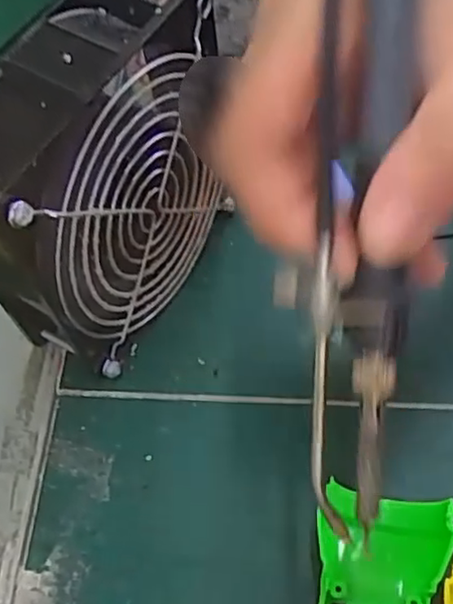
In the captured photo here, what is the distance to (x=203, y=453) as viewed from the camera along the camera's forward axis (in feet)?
0.904

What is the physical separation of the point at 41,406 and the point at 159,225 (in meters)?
0.098

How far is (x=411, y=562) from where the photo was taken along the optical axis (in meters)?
0.239

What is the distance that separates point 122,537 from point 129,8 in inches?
7.97

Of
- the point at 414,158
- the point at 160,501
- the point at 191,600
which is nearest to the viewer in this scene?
the point at 414,158

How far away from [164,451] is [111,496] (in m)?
0.030

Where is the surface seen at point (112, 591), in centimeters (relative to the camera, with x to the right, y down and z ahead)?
(-4.7, 11.7, 24.6)

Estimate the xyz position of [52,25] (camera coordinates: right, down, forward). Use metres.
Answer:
(-0.056, -0.088, 0.240)

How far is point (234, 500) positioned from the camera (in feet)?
0.861

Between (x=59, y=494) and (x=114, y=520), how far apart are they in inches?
1.07

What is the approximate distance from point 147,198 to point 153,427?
97mm

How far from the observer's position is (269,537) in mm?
252

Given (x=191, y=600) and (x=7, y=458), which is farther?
(x=7, y=458)

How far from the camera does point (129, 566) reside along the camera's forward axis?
0.823 ft

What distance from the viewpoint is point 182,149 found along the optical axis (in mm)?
273

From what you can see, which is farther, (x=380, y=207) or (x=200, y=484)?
(x=200, y=484)

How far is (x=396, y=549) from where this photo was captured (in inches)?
9.61

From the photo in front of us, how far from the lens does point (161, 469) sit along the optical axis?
0.896 feet

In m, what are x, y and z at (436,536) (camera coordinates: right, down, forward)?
(0.083, 0.092, 0.234)

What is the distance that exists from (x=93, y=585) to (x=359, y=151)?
19.2 centimetres

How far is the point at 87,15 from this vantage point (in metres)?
0.251

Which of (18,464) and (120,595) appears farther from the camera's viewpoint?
(18,464)

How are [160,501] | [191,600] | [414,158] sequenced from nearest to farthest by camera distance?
[414,158]
[191,600]
[160,501]
